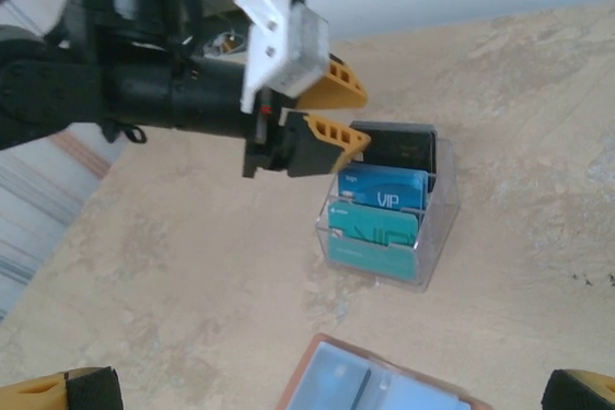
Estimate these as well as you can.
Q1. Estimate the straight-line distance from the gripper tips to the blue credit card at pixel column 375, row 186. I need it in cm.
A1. 30.6 cm

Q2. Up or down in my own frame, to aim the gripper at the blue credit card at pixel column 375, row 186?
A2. down

